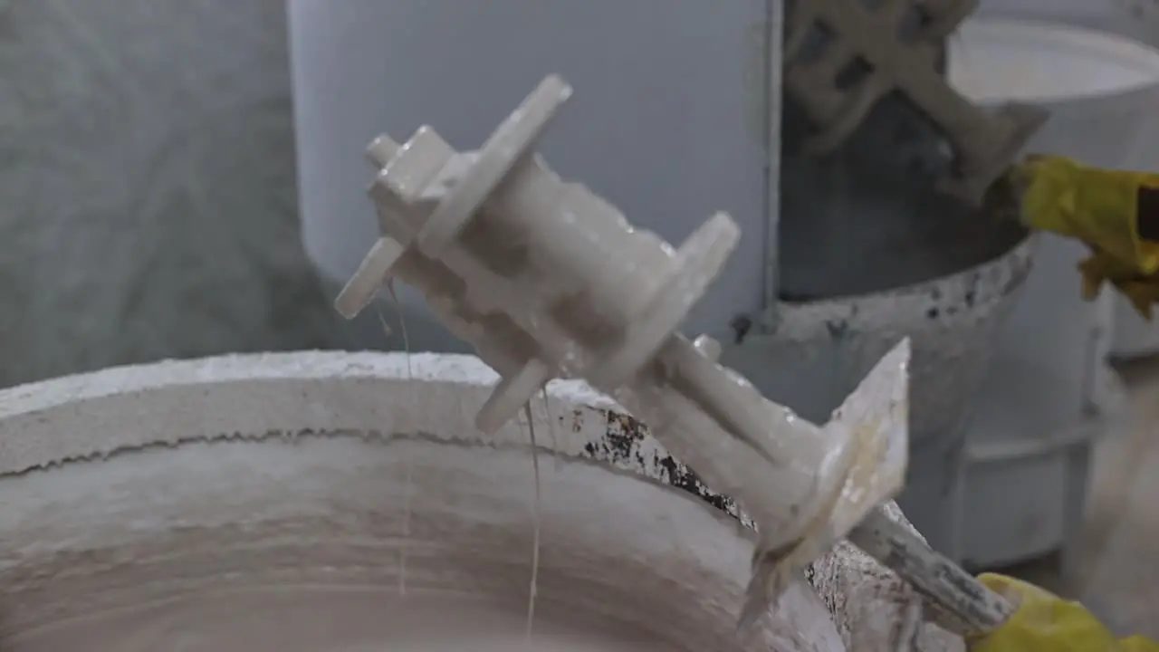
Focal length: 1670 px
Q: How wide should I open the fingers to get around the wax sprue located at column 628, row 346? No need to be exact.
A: 15 cm wide.
